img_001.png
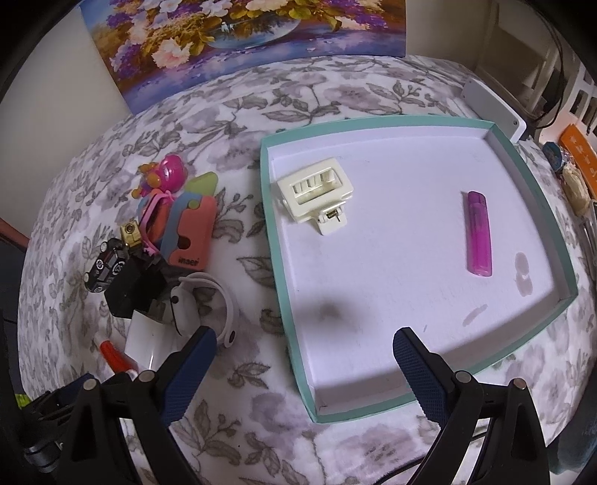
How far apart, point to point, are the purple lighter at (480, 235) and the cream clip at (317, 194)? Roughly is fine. 14 cm
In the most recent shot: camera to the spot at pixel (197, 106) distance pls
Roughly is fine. 28 cm
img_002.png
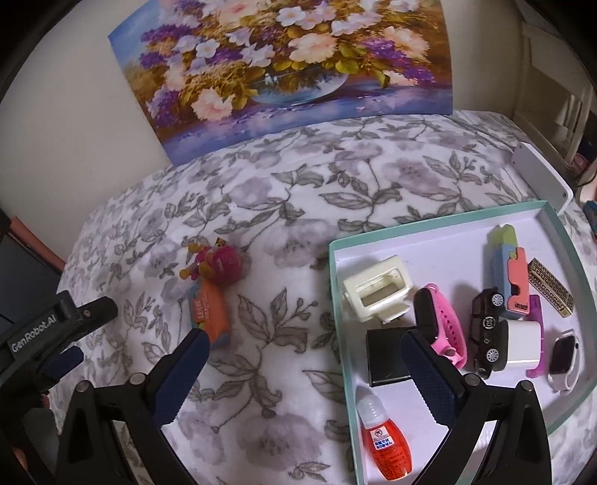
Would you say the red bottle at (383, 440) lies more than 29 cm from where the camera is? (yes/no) no
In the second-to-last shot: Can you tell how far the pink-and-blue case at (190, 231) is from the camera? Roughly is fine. 17 cm
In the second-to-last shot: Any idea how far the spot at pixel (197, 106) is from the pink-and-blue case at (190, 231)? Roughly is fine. 26 cm
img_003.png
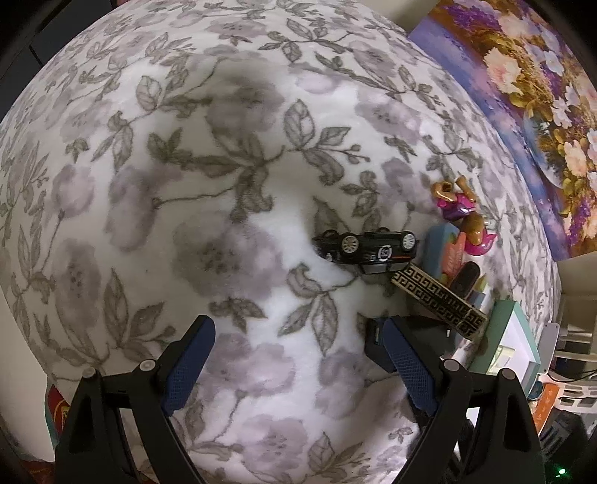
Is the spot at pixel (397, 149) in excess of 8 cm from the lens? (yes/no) yes
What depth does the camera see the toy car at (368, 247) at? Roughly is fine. 13 cm
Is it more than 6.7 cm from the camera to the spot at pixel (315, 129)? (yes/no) yes
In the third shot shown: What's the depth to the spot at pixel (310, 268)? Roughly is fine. 15 cm
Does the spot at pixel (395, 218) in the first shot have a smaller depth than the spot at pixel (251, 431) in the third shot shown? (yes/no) no
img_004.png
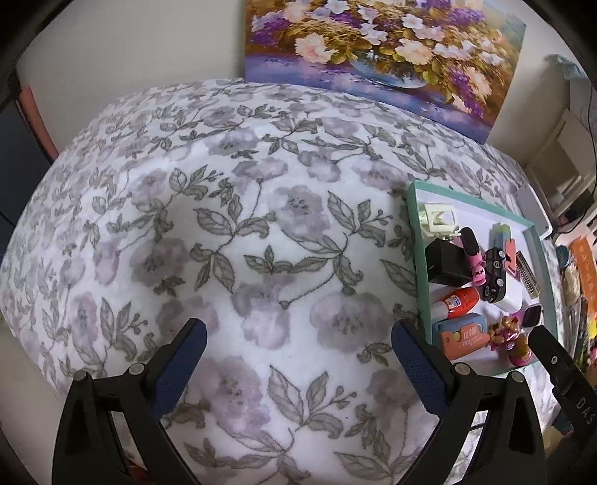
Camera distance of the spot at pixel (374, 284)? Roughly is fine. 22 cm
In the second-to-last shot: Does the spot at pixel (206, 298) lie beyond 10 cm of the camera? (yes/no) yes
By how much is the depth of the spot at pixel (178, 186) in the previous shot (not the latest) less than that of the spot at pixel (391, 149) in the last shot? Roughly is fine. 17 cm
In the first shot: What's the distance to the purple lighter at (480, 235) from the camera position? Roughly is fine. 15 cm
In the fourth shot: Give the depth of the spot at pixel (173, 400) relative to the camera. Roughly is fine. 7 cm
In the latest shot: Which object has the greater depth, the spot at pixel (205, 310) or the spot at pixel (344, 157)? the spot at pixel (344, 157)
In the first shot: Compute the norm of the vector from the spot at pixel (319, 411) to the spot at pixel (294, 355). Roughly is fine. 5 cm
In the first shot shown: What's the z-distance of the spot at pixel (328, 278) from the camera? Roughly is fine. 17 cm
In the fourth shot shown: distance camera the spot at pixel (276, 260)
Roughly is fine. 22 cm
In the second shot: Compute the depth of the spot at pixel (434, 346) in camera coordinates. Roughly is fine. 12 cm
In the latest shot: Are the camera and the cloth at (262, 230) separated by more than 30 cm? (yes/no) no
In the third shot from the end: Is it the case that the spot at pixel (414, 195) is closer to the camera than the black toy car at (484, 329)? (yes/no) no
